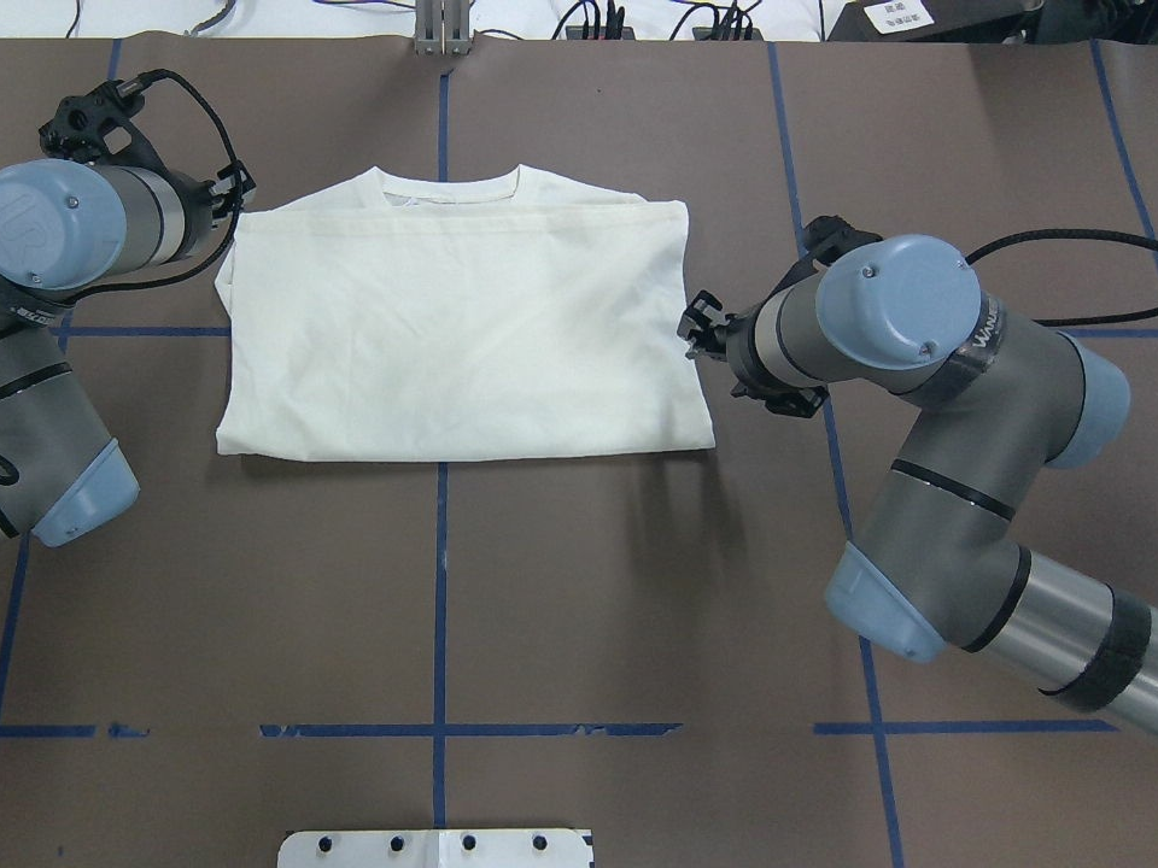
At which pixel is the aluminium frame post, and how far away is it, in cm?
(442, 27), 99.3 cm
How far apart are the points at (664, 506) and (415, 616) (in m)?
0.265
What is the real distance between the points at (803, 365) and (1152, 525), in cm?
53.4
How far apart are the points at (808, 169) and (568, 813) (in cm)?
75.0
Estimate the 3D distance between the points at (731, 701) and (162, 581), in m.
0.542
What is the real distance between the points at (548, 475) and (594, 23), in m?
0.672
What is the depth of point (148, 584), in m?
0.800
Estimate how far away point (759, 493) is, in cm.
84.5
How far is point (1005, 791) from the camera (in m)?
0.749
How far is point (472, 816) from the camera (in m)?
0.734
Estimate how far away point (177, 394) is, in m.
0.869
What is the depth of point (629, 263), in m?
0.898
